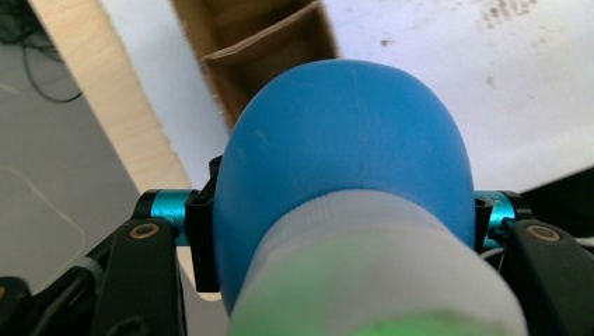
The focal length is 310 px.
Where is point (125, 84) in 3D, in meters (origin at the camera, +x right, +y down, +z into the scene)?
(-0.227, -0.111, 0.400)

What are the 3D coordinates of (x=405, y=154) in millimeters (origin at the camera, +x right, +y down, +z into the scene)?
(30, -4, 85)

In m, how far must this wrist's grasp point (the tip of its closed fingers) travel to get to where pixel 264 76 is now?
0.30

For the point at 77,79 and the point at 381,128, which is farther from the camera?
the point at 77,79

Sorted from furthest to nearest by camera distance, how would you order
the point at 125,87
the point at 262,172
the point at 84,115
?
the point at 84,115, the point at 125,87, the point at 262,172

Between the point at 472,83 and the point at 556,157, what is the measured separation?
0.16 metres

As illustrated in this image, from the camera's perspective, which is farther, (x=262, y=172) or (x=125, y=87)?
(x=125, y=87)

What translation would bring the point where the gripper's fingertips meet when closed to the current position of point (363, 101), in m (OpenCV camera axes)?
(0.010, -0.022, -0.022)

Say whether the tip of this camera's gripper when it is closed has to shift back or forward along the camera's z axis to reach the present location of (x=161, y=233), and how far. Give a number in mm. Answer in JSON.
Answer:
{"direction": "back", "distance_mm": 28}

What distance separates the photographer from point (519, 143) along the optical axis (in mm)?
403

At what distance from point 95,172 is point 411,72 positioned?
1160 millimetres

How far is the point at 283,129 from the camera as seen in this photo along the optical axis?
0.09 meters

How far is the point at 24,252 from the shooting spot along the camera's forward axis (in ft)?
3.91

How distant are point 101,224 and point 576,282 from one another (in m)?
1.38

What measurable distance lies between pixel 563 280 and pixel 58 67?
1.36m

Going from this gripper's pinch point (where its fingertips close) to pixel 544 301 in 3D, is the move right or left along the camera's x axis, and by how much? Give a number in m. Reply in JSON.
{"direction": "right", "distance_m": 0.043}

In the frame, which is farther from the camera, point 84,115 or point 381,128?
point 84,115

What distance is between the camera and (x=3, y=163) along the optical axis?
1111 mm

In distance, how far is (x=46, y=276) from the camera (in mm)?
1217

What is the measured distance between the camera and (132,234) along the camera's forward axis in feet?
0.27

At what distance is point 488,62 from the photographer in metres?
0.38

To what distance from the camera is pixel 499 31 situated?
1.219 ft

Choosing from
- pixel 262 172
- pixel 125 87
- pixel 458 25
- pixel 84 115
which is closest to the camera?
pixel 262 172

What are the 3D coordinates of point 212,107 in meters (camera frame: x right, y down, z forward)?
(-0.112, -0.080, 0.400)

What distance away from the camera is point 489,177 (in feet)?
1.36

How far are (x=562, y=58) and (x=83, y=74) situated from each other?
2.021 ft

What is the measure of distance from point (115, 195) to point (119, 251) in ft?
4.07
